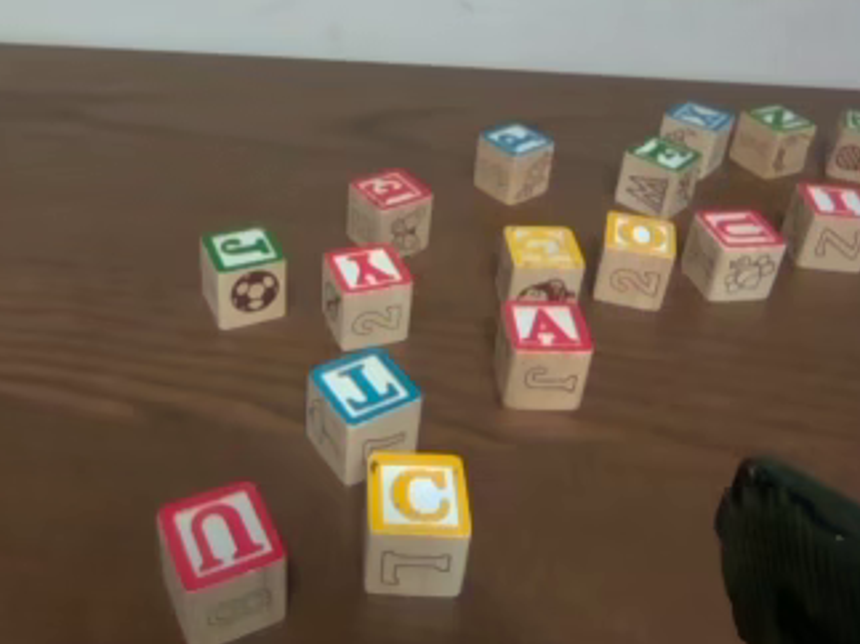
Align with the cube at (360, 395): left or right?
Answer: My answer: right.
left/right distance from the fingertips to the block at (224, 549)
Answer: For the block at (224, 549): 2.3 cm left.
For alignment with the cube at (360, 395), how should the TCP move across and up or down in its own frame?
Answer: You'd move 1.8 cm right and 11.8 cm down.
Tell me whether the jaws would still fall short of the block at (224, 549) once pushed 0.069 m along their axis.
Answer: Yes
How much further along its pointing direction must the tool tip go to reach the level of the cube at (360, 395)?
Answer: About 16.6 cm, forward only.
